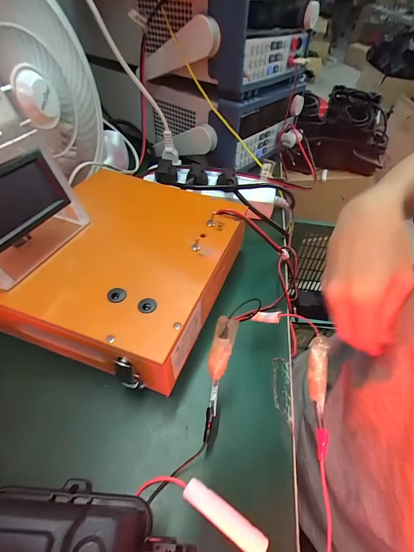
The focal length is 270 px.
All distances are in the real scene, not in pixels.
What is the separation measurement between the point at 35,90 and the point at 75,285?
181 millimetres

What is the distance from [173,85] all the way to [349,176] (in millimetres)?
849

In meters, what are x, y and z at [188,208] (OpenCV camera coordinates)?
(-0.020, -0.071, 0.307)

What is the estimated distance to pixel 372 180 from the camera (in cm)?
105.0

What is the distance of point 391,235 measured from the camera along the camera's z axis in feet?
0.66

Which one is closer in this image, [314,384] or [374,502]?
[314,384]

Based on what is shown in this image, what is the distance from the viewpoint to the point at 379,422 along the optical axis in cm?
21.7

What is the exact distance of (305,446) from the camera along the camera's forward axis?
0.29 m

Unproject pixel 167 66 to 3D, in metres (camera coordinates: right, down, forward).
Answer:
(-0.055, -0.293, 0.423)

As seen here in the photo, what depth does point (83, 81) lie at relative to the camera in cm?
33.3

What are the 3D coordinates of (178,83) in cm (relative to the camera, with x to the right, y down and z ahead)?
(-3.9, -27.4, 42.6)

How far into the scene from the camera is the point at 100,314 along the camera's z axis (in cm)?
22.8

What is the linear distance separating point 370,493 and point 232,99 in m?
0.48

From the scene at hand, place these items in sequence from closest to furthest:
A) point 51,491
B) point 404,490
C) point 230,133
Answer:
point 51,491
point 404,490
point 230,133

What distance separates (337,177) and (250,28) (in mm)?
813

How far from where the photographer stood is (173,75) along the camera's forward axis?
42.0cm

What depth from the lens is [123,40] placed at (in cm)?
42.3

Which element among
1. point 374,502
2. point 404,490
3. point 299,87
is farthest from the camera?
point 299,87

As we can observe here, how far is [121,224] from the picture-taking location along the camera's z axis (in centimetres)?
28.9

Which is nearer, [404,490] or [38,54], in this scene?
[404,490]

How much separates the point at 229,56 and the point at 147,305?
0.35 meters

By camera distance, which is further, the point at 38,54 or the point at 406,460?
the point at 38,54

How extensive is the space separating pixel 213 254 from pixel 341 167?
989 millimetres
